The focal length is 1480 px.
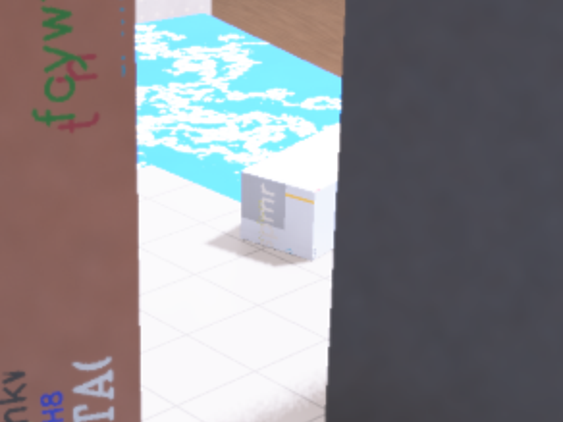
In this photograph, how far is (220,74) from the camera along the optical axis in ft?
3.384

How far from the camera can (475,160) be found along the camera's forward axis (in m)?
0.508

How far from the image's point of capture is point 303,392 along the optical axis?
63.1cm

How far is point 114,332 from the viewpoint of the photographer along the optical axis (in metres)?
0.395

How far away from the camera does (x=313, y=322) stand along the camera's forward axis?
2.265 ft
